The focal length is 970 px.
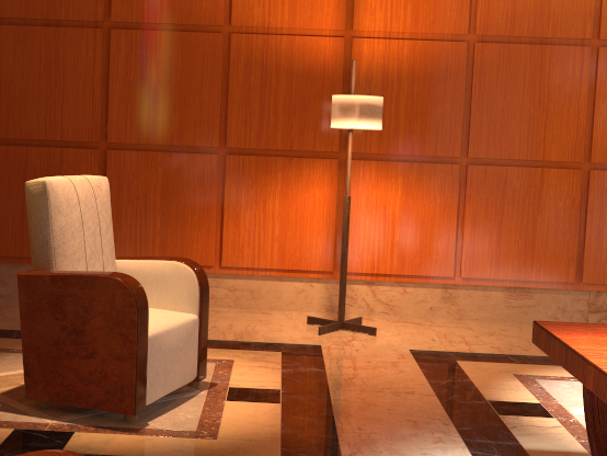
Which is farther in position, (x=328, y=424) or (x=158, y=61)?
(x=158, y=61)

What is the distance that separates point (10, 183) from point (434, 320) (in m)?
2.99

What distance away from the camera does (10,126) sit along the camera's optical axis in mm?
6404

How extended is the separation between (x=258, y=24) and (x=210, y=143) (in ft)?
2.75

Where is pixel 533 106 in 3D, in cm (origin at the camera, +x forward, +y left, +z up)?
(647, -150, 79)

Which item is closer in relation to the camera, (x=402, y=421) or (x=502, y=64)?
(x=402, y=421)

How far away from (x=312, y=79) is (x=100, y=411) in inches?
122

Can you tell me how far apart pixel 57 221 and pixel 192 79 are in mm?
2564

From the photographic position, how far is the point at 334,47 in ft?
21.0

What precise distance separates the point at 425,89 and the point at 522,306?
1.60 m

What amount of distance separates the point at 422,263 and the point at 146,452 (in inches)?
132

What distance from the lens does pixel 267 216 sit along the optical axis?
256 inches

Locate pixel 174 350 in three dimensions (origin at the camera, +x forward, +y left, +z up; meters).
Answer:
(4.15, 0.55, -0.52)

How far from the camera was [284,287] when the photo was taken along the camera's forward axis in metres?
6.60

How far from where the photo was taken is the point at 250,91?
6415mm

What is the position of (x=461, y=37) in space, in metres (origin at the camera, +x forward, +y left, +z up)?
(6.44, -1.03, 1.25)

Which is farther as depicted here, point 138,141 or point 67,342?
point 138,141

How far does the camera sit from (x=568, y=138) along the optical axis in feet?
21.3

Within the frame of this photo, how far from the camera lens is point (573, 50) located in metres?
6.44

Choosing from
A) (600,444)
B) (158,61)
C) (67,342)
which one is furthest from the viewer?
(158,61)

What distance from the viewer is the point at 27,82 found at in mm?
6380

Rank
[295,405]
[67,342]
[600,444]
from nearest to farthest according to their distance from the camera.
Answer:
[600,444] → [67,342] → [295,405]

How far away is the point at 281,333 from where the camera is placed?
584cm
